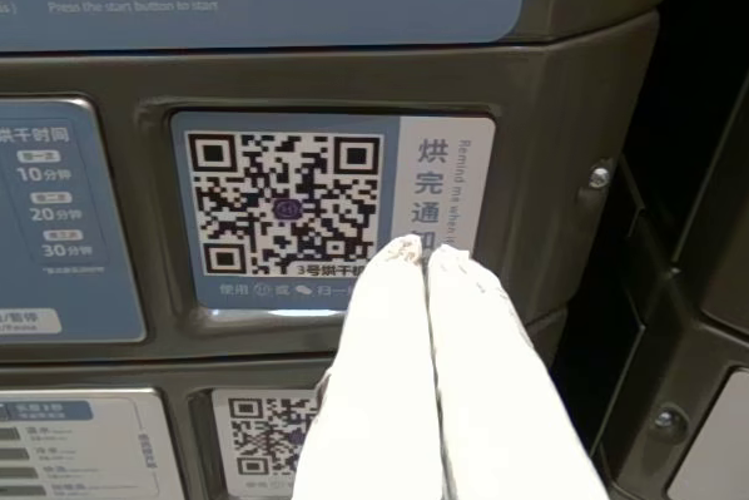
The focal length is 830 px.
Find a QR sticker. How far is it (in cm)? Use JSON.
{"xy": [283, 183], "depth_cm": 26.3}
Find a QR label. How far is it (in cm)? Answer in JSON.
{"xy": [262, 415], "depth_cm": 35.4}
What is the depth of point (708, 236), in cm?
33.2
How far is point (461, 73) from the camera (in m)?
0.236
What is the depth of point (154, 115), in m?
0.240
